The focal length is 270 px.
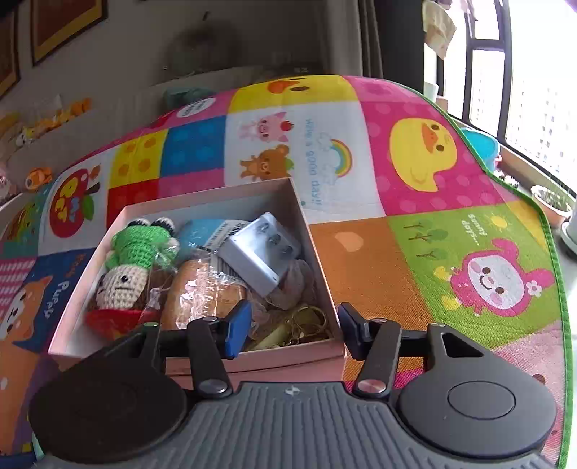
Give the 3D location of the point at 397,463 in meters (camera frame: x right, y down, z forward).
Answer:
(0.019, 0.039, 0.033)

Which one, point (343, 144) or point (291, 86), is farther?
point (291, 86)

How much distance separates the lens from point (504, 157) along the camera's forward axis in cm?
166.9

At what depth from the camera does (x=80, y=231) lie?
0.339 metres

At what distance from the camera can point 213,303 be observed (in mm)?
165

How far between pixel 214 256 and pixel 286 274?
0.187ft

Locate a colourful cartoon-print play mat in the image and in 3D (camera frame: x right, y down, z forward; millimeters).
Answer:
(396, 260), at (106, 16, 261)

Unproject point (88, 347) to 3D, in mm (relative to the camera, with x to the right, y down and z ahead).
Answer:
(-136, 69, 130)

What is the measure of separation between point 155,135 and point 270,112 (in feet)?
0.624

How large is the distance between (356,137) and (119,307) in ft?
1.119

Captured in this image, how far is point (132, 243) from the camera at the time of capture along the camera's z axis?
207 millimetres

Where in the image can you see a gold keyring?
(307, 320)

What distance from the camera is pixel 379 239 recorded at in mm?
288

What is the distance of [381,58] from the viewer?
2.067ft

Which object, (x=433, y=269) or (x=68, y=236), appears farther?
(x=68, y=236)

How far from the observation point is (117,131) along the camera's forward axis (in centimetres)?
91.7

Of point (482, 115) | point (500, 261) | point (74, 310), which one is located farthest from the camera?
point (482, 115)

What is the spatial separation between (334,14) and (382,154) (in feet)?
1.709

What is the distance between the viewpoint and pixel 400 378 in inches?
6.26

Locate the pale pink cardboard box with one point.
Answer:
(288, 364)
